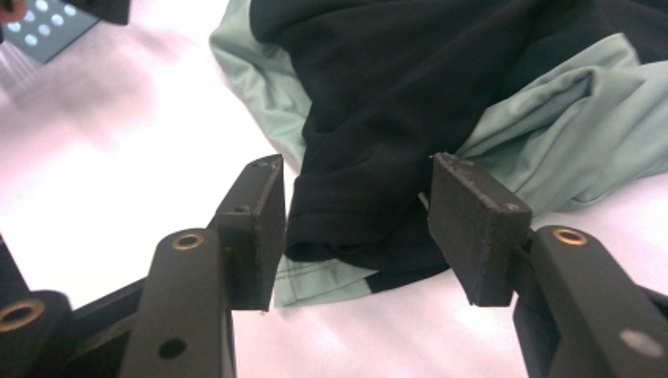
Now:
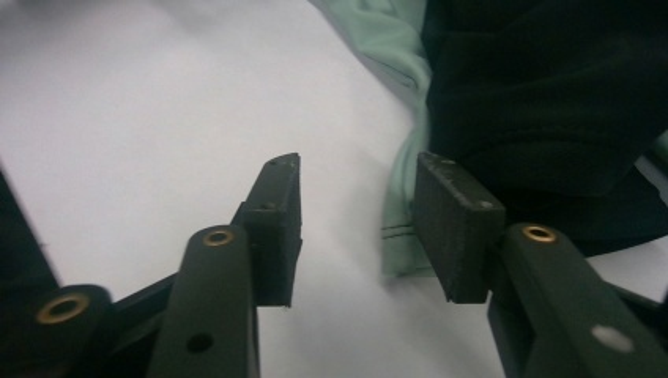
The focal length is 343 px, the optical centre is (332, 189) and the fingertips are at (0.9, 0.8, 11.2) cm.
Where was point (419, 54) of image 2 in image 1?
[301, 144]
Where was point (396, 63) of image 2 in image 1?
[286, 151]
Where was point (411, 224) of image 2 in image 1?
[293, 268]
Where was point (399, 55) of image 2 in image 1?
[288, 146]
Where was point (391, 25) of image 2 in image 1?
[289, 119]
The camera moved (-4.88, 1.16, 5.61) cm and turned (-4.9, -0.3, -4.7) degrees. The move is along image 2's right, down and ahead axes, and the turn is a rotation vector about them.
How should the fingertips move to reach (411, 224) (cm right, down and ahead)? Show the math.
In image 1: (293, 268)
Lens distortion: small
Corrected for the turn = (293, 268) rotated by (4.9, 0.3, 4.7) degrees = (290, 234)
Shift in x = 290 − 411 = -121 px
Pixels from centre = 290 − 332 = -42 px
Depth = (focal length × move right − pixels from centre × move ahead) / shift = (343 × (-4.88) − (-42) × 5.61) / (-121) = (-1673.84 − (-235.62)) / (-121) = -1438.22 / (-121) = 11.9 cm
Right of the camera = (x − centre x) × depth / focal length = (411 − 332) × 11.9 / 343 = 2.7 cm
Down from the camera = (y − centre y) × depth / focal length = (224 − 189) × 11.9 / 343 = 1.2 cm
From the fingertips = (right, down, depth) − fingertips = (2.7, 1.2, 11.9) − (0.9, 0.8, 11.2) = (1.8, 0.4, 0.7) cm
Would closing now pinch that exact spot? yes
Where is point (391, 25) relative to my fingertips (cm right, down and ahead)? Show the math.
In image 1: (289, 119)
Lens distortion: small
Corrected for the turn = (289, 119) rotated by (4.9, 0.3, 4.7) degrees = (297, 85)
Shift in x = 297 − 391 = -94 px
Pixels from centre = 297 − 332 = -35 px
Depth = (focal length × move right − pixels from centre × move ahead) / shift = (343 × (-4.88) − (-35) × 5.61) / (-94) = (-1673.84 − (-196.35)) / (-94) = -1477.49 / (-94) = 15.7 cm
Right of the camera = (x − centre x) × depth / focal length = (391 − 332) × 15.7 / 343 = 2.7 cm
Down from the camera = (y − centre y) × depth / focal length = (25 − 189) × 15.7 / 343 = -7.5 cm
From the fingertips = (right, down, depth) − fingertips = (2.7, -7.5, 15.7) − (0.9, 0.8, 11.2) = (1.8, -8.3, 4.5) cm
Would closing now pinch that exact spot? no
